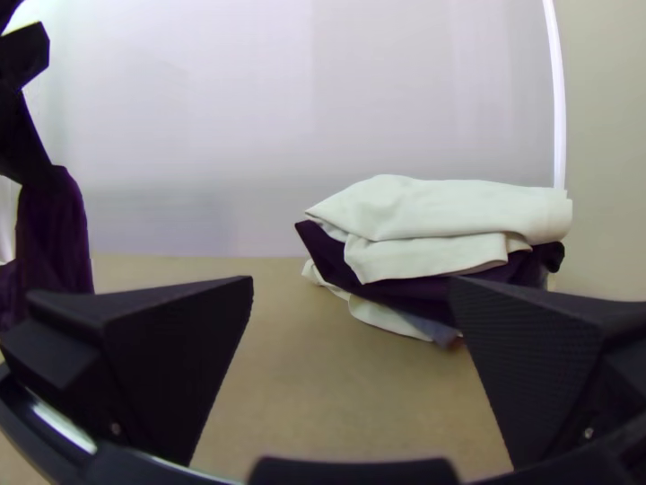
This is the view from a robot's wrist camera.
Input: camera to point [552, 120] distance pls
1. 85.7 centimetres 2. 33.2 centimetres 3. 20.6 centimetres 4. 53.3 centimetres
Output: 4
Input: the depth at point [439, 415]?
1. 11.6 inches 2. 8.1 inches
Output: 2
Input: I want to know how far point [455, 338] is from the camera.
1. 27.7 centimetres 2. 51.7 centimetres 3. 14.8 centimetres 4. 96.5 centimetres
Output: 1
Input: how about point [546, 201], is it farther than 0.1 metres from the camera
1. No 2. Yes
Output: 2
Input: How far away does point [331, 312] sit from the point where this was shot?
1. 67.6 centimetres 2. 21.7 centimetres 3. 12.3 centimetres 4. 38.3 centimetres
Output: 4
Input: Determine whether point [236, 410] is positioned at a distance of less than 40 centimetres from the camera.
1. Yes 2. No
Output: 1
